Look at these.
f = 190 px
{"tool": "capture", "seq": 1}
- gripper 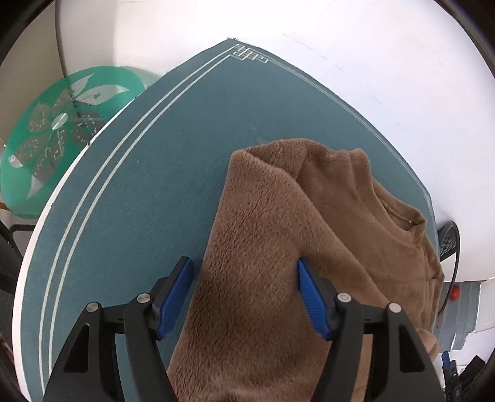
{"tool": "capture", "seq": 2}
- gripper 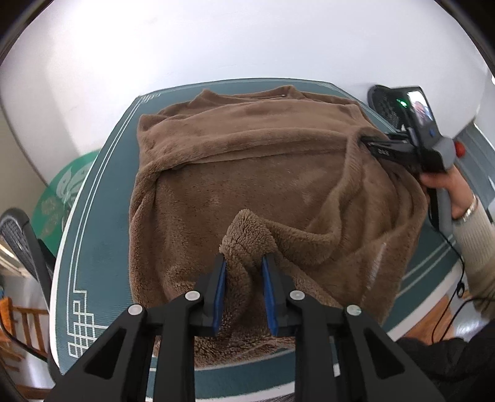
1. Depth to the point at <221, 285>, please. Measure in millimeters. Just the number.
86
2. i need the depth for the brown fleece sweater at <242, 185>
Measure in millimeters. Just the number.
226
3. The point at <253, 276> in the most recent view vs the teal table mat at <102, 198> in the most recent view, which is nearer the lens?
point at <253, 276> in the most recent view
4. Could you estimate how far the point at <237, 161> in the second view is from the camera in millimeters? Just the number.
254
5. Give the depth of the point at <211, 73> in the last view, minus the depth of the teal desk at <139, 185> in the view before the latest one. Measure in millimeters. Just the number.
414
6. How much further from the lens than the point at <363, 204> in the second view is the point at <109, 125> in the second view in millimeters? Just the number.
329
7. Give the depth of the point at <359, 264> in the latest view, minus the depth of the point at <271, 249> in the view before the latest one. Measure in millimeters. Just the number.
54
